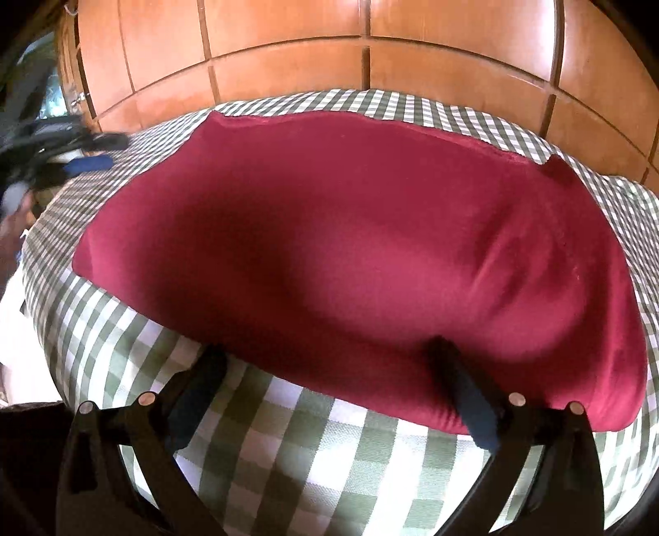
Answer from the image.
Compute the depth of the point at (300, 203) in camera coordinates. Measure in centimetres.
14.3 centimetres or so.

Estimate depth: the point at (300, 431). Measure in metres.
It's 0.094 metres away.

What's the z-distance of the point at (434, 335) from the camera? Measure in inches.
The camera is 4.3 inches from the point at (434, 335).

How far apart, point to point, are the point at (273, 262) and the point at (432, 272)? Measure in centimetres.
approx 7.9 centimetres

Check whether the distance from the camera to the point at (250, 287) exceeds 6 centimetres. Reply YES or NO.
YES

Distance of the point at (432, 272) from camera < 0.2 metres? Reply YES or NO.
YES

